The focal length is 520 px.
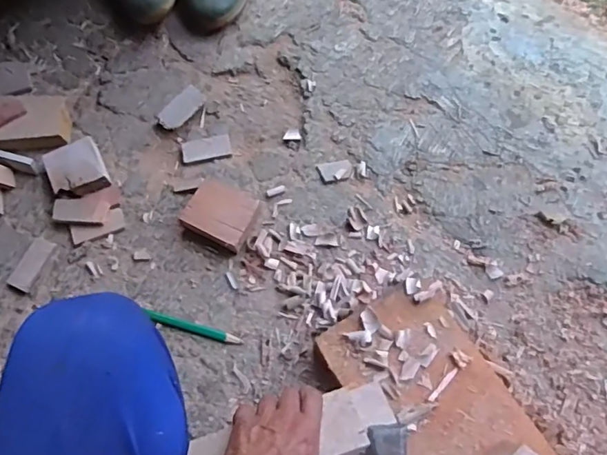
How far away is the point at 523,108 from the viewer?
0.758m

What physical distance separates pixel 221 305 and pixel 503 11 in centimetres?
63.1

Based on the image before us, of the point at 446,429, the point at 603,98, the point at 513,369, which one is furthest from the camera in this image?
the point at 603,98

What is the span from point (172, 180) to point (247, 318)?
23.5 cm

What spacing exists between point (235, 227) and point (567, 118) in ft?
1.637

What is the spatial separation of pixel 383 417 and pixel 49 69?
71.3 cm

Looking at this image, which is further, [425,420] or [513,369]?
[513,369]

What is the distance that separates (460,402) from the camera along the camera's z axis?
1.898 ft

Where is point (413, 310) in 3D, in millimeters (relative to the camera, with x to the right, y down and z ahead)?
(130, 98, 614)

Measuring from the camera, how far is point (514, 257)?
27.08 inches

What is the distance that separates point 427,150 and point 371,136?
83 millimetres

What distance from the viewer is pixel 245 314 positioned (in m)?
0.678

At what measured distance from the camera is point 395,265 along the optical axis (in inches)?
27.10

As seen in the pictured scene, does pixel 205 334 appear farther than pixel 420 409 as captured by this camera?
Yes

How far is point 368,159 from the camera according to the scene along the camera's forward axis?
0.751 meters

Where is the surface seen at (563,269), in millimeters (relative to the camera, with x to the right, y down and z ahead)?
(339, 55, 682)

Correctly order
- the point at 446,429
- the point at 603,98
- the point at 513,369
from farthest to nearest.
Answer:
the point at 603,98
the point at 513,369
the point at 446,429

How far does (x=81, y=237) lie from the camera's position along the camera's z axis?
71.7cm

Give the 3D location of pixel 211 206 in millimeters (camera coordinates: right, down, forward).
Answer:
(-122, -28, 692)

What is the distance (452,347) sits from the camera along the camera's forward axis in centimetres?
59.6

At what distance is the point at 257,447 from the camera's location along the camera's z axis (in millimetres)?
489

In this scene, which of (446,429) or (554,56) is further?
(554,56)

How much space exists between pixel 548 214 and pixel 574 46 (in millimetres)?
295
